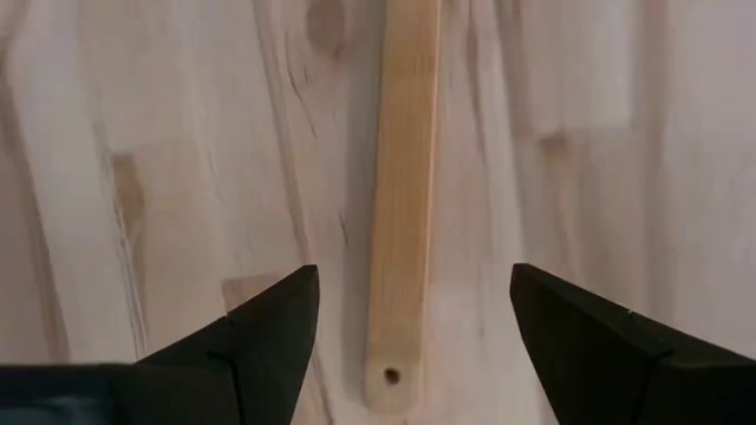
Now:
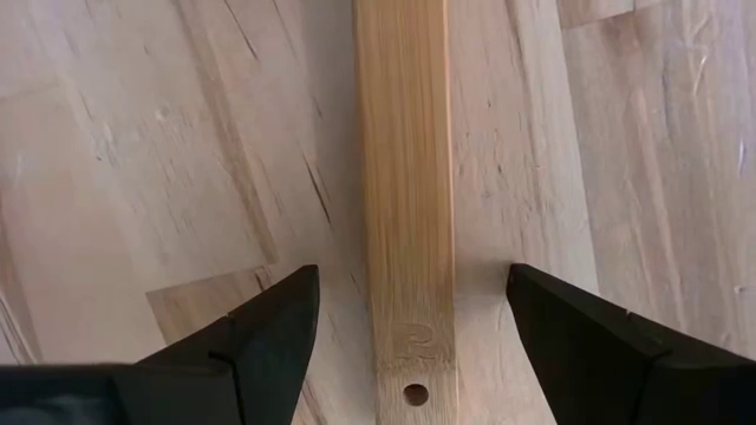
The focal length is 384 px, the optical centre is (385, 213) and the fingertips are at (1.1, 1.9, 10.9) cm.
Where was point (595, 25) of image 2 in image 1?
[535, 141]
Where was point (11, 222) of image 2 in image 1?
[149, 227]
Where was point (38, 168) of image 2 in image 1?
[173, 194]
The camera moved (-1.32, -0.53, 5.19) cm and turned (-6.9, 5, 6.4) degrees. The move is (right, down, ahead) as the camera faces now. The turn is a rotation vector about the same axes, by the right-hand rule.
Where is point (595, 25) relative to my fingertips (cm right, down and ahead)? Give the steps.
In image 1: (535, 141)
Lens distortion: small
Corrected for the turn = (535, 141) rotated by (6.9, -5, -6.4) degrees = (490, 80)
Shift in x = 490 - 595 = -105 px
Pixels from centre = 490 - 385 = 105 px
Depth = (focal length × move right - pixels from centre × move ahead) / shift = (384 × (-1.32) - 105 × 5.19) / (-105) = (-506.88 - 544.95) / (-105) = -1051.83 / (-105) = 10.0 cm
Right of the camera ≈ 5.6 cm
Down from the camera ≈ -5.0 cm
From the fingertips = (right, down, depth) - fingertips = (5.6, -5.0, 10.0) - (1.1, 1.9, 10.9) = (4.5, -6.9, -0.9) cm
Between the fingers? no
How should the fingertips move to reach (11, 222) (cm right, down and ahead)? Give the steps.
In image 1: (149, 227)
Lens distortion: small
Corrected for the turn = (149, 227) rotated by (6.9, -5, -6.4) degrees = (101, 210)
Shift in x = 101 - 11 = 90 px
Pixels from centre = 101 - 385 = -284 px
Depth = (focal length × move right - pixels from centre × move ahead) / shift = (384 × (-1.32) - (-284) × 5.19) / 90 = (-506.88 - (-1473.96)) / 90 = 967.08 / 90 = 10.7 cm
Right of the camera ≈ -10.6 cm
Down from the camera ≈ 0.3 cm
From the fingertips = (right, down, depth) - fingertips = (-10.6, 0.3, 10.7) - (1.1, 1.9, 10.9) = (-11.7, -1.6, -0.2) cm
Between the fingers? no
